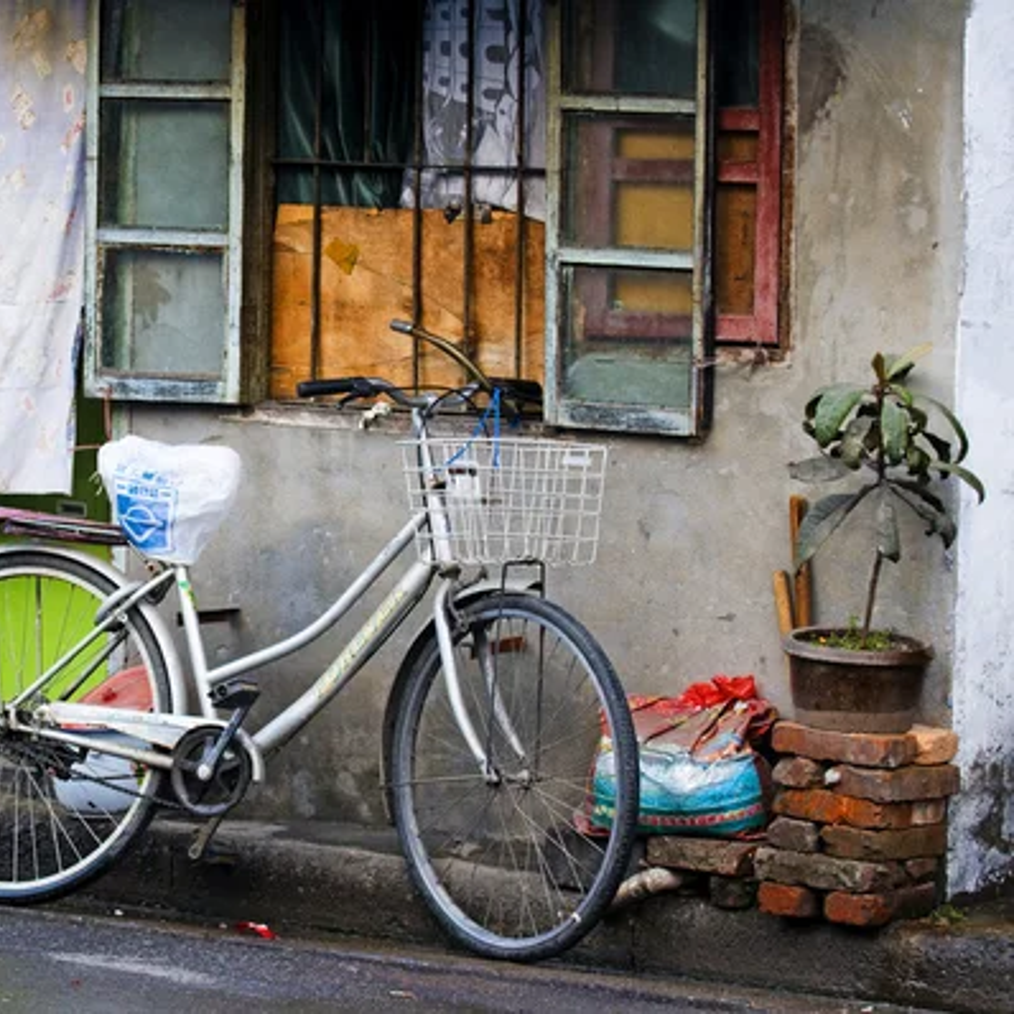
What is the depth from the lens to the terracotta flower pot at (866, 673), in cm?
760.5
